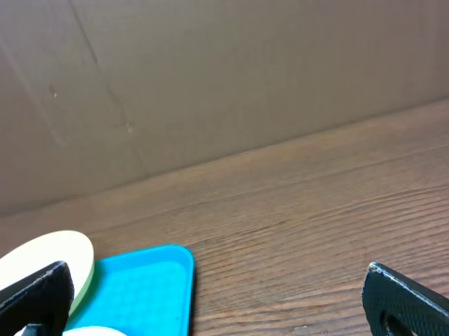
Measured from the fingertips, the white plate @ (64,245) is 16.1 inches away.
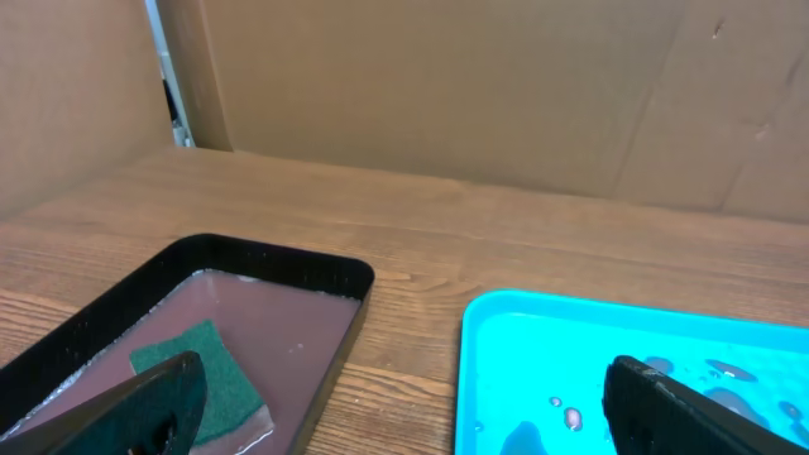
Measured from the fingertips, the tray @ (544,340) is 10.7 inches away.
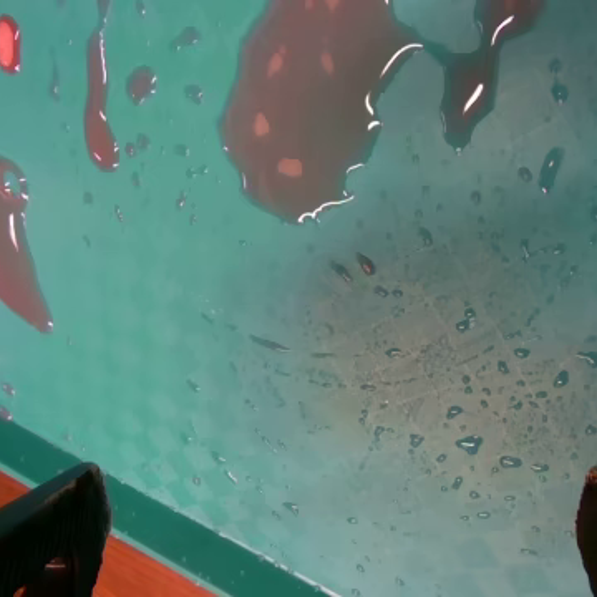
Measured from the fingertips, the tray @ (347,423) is 3.2 inches away.
